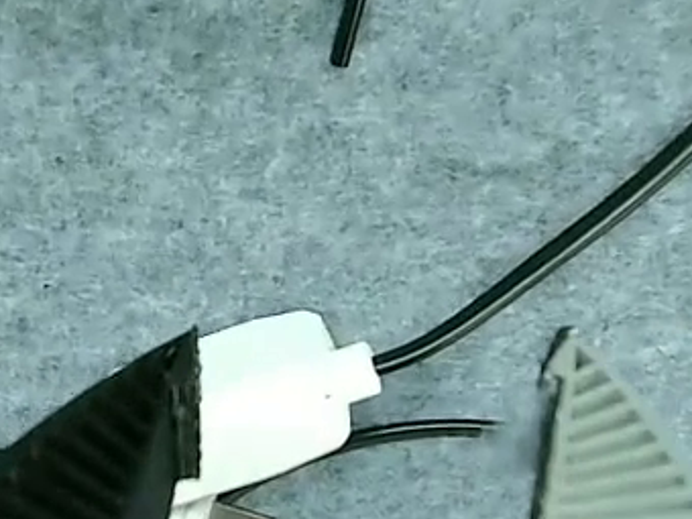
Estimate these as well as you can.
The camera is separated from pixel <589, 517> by 0.10 m.
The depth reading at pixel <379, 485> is 0.21 m.
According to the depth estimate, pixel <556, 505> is 0.10 m from the camera.
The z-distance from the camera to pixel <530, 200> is 0.18 m.
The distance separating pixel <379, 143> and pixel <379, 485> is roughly 0.08 m.
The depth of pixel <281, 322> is 0.18 m.
